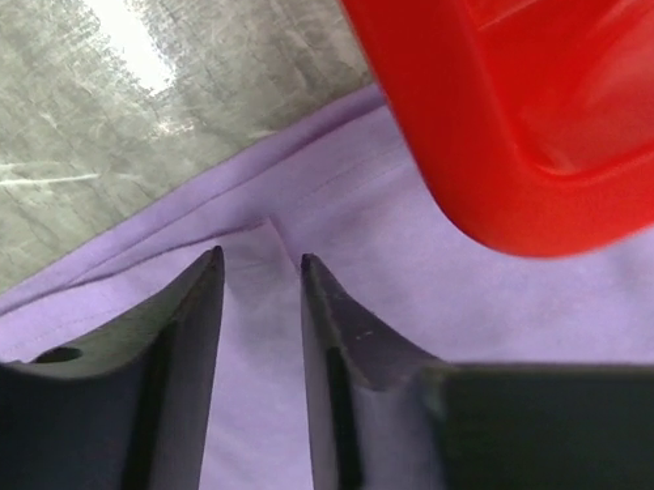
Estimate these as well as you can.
does the tool need to go right to center on the red plastic tray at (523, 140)
Yes or no? Answer: yes
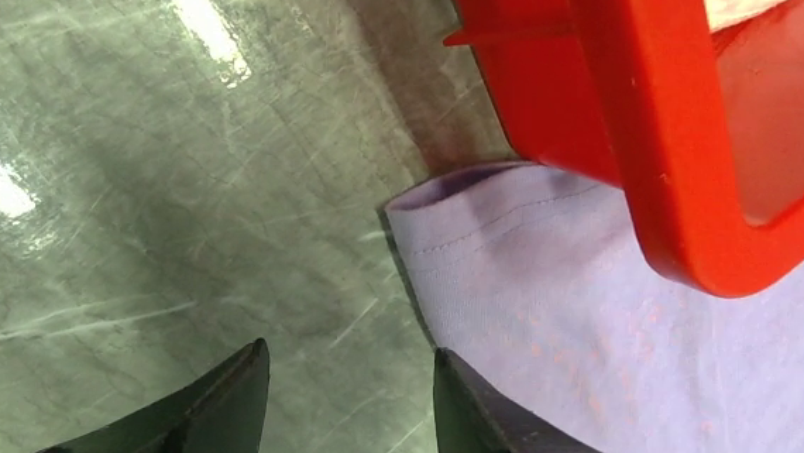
does the tool need to go right to center on the red tray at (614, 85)
Yes or no? Answer: yes
